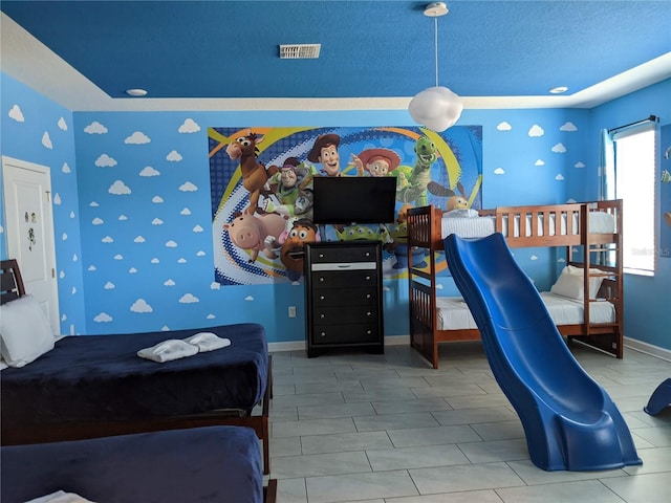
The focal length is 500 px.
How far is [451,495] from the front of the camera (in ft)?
8.85

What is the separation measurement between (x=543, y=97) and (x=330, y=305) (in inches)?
132

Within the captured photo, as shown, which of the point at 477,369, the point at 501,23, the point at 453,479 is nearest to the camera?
the point at 453,479

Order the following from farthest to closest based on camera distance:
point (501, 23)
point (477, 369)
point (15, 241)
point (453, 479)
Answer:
point (477, 369), point (15, 241), point (501, 23), point (453, 479)

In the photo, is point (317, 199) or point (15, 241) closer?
point (15, 241)

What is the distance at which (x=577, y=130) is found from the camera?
20.2 feet

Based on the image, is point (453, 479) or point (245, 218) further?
point (245, 218)

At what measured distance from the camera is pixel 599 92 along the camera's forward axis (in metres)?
5.46

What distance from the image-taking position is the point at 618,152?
5.75m

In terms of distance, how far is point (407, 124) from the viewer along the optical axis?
595 centimetres

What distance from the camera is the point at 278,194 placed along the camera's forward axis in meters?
5.82

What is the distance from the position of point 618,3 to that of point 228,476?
3587 millimetres

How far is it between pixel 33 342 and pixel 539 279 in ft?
17.6

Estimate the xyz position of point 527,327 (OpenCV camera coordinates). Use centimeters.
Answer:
(142, 56, 369)

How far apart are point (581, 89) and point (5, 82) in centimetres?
547

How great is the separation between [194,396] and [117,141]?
3725mm

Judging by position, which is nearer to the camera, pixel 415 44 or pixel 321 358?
pixel 415 44

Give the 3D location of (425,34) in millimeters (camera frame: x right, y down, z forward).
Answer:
(655, -1590, 3650)

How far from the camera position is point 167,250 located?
5.73 metres

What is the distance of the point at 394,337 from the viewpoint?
6.06 meters

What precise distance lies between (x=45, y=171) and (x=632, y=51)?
5.38 metres

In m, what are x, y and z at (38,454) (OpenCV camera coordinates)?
(-1.19, 0.81, 1.99)

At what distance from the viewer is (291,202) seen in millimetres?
5832
